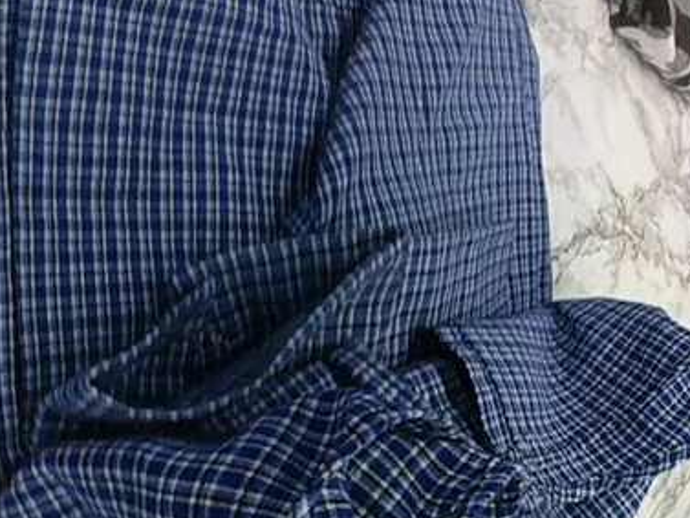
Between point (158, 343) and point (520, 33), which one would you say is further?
point (520, 33)

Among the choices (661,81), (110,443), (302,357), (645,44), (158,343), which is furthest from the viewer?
(661,81)

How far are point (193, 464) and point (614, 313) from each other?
0.205 meters

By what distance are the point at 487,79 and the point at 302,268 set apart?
14.4cm

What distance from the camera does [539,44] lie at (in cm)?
35.4

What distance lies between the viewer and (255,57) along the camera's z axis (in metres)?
0.194

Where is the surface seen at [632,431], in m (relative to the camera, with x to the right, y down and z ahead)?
(0.113, 0.067, 0.219)

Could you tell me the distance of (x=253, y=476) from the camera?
0.432ft

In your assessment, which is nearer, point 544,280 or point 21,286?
point 21,286

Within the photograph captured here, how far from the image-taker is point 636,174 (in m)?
0.449

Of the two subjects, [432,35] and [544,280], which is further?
[544,280]

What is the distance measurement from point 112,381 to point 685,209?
0.549 metres

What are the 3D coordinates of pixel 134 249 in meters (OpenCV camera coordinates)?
(-0.061, -0.003, 0.172)

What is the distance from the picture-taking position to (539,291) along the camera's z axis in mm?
307

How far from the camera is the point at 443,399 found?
0.710 feet

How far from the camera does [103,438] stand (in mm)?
156

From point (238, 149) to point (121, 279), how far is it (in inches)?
2.20

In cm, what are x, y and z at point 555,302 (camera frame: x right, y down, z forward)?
(10.6, 2.2, 30.0)

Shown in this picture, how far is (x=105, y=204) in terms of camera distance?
16.6 centimetres

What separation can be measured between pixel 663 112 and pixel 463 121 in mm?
346

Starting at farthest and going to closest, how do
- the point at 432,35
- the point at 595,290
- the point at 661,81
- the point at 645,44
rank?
1. the point at 661,81
2. the point at 645,44
3. the point at 595,290
4. the point at 432,35

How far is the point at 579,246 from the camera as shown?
376mm

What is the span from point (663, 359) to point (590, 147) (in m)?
0.203
